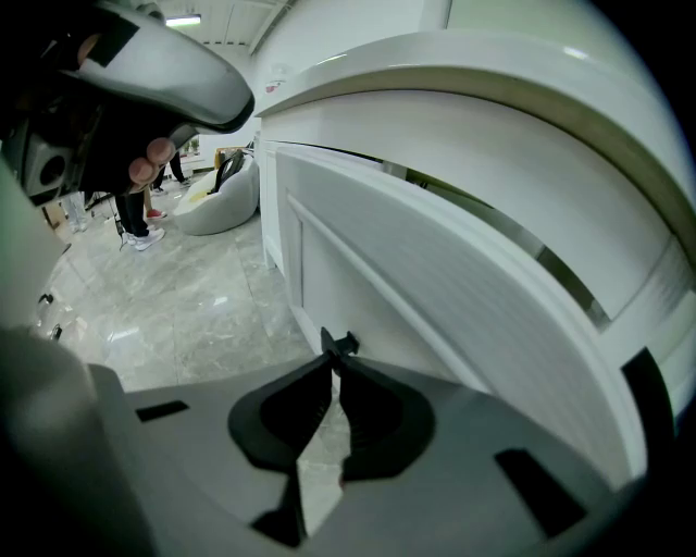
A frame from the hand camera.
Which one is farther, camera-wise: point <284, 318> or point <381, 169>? Point <284, 318>.
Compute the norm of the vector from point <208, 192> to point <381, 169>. Approximately 187.2cm.
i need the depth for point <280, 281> Approximately 89.3cm.
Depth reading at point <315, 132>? Approximately 25.0cm.
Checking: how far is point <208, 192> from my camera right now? Approximately 123.9cm.
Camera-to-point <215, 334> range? Approximately 60.0cm.
